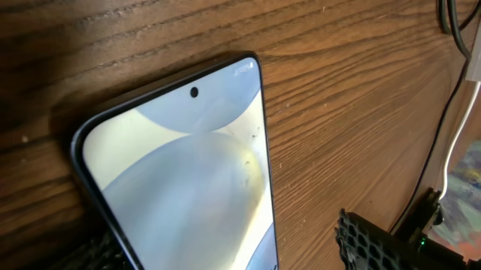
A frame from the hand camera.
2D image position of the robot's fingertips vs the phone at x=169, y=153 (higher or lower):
Lower
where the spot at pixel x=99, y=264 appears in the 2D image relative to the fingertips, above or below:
Below
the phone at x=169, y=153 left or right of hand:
Left
